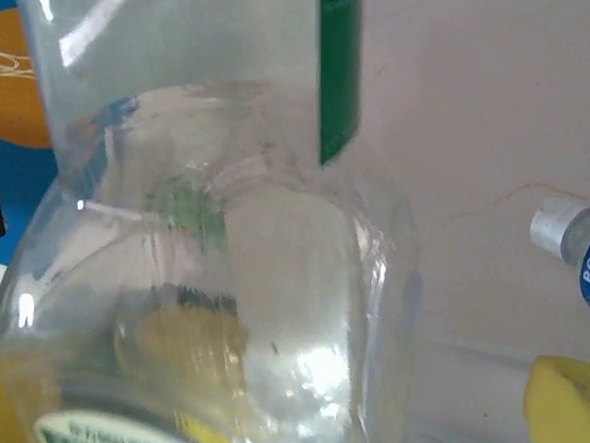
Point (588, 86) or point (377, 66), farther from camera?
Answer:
Point (377, 66).
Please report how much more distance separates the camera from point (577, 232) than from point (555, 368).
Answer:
~17.2 cm.
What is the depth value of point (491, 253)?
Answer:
~34.3 cm.
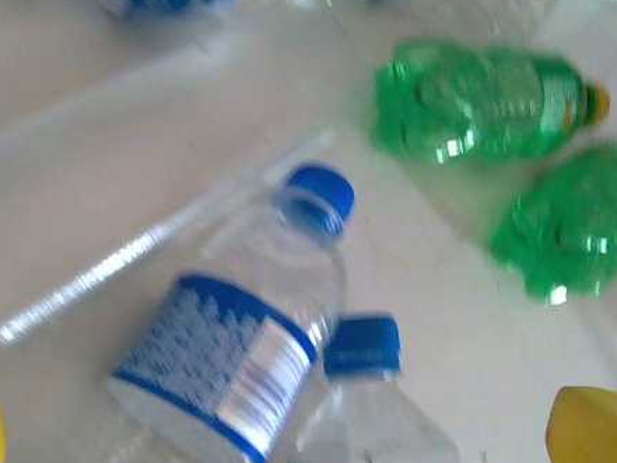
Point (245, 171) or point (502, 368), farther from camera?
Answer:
Point (502, 368).
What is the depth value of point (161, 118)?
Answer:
~22.9 cm.
